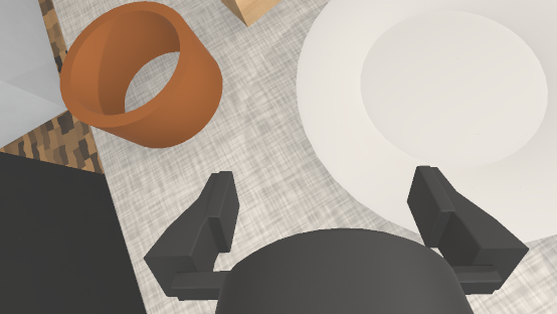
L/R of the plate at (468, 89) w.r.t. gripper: right
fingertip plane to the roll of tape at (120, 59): 11.6 centimetres
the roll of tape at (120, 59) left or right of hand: left
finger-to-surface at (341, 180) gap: 3.4 centimetres
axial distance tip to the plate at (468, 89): 7.1 centimetres
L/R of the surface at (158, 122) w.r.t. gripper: left
